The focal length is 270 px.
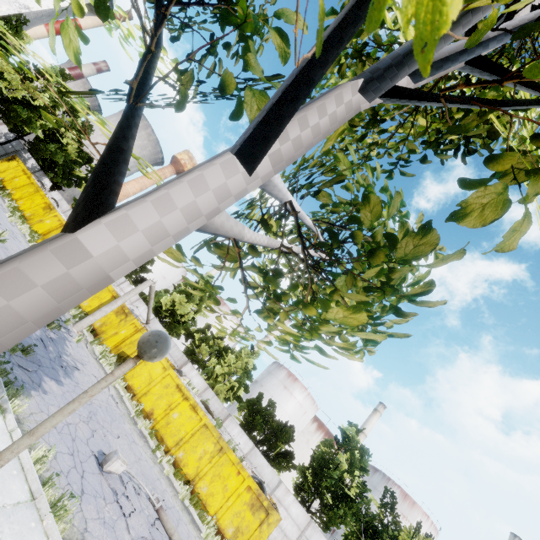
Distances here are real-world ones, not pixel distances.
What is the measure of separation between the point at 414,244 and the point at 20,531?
716cm

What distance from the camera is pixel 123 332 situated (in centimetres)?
1841

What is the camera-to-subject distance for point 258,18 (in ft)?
4.50

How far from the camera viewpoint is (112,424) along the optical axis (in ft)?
35.0

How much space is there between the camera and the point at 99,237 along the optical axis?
0.92 meters

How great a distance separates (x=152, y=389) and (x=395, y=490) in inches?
1865

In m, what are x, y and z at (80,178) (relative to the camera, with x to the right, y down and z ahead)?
(-25.30, -12.23, 36.06)

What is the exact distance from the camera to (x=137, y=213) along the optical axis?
0.97 metres

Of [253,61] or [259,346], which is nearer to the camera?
[253,61]

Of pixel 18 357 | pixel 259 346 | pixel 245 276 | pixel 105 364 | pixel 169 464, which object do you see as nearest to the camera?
pixel 245 276

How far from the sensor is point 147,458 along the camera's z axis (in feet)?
37.8

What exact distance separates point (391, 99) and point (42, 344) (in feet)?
42.4

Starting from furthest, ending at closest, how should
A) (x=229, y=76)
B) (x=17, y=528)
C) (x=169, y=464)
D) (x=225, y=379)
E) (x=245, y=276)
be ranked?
1. (x=225, y=379)
2. (x=169, y=464)
3. (x=17, y=528)
4. (x=245, y=276)
5. (x=229, y=76)

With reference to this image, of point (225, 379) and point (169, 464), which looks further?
point (225, 379)

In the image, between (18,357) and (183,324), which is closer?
(18,357)

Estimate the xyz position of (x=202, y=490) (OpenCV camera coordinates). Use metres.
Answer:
(-3.35, 10.88, 13.31)

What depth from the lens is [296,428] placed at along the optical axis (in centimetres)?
4969

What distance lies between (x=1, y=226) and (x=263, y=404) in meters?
45.2

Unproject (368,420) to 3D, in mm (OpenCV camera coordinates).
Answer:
(17464, 26758, 47969)

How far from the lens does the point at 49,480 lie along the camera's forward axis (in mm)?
5426

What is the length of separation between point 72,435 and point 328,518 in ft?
71.2

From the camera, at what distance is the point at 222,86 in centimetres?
141

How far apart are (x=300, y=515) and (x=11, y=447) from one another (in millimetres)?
22658
